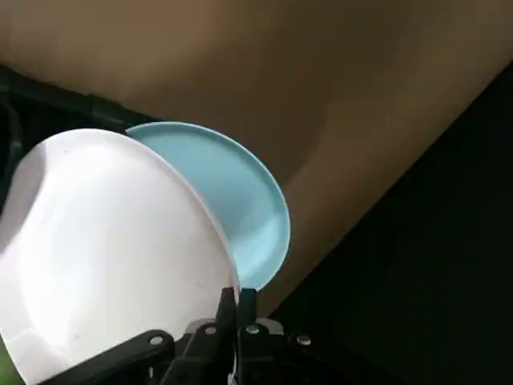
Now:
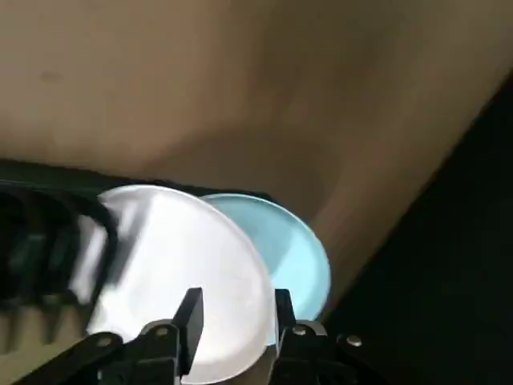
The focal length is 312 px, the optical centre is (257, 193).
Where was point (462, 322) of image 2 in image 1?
[428, 308]
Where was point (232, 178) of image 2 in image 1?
[195, 115]
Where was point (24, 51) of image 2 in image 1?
out of view
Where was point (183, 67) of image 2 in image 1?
out of view
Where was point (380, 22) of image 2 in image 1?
out of view
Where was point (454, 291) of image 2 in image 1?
[425, 277]
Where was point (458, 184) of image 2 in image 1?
[446, 167]
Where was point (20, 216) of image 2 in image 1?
out of view
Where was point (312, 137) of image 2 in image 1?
[294, 83]
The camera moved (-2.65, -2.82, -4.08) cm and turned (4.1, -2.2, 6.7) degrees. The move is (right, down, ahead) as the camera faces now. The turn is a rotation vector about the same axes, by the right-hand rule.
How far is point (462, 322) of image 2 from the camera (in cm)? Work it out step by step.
In image 1: (428, 308)
Lens distortion: small
Corrected for the turn = (428, 308) rotated by (-4.1, 2.2, -6.7) degrees = (463, 314)
Parallax in y = 314 - 322 = -8 px, too small to triangulate
Depth by eye ≈ 53.4 cm
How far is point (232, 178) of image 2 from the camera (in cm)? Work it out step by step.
In image 1: (195, 115)
Lens distortion: small
Corrected for the turn = (195, 115) rotated by (-4.1, 2.2, -6.7) degrees = (201, 146)
Parallax in y = 146 - 178 = -32 px
Pixels from centre = 146 - 193 = -47 px
Depth = (focal length * move down - pixels from centre * move ahead) / parallax = (312 * (-2.82) - (-47) * (-4.08)) / (-32) = (-879.84 - 191.76) / (-32) = -1071.6 / (-32) = 33.5 cm
